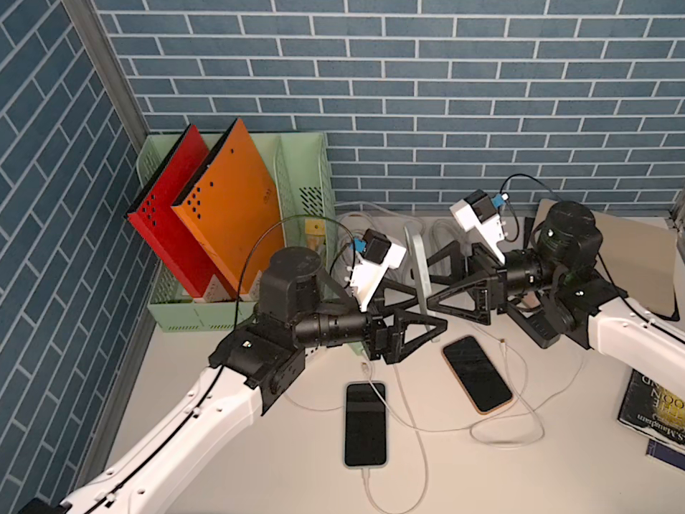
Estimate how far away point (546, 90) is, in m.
1.022
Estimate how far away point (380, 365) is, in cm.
98.3
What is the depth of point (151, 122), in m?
1.082
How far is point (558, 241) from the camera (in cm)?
62.6
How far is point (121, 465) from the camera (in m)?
0.448
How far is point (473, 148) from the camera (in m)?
1.130
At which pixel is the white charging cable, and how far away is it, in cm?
(532, 404), 93.8 cm
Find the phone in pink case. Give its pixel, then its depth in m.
(484, 385), 0.952 m
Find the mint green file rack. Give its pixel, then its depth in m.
(156, 149), 1.003 m
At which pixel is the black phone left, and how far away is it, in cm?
(365, 410), 91.6 cm
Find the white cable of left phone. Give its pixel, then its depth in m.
(419, 434), 0.905 m
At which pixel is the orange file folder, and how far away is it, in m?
(219, 200), 0.859 m
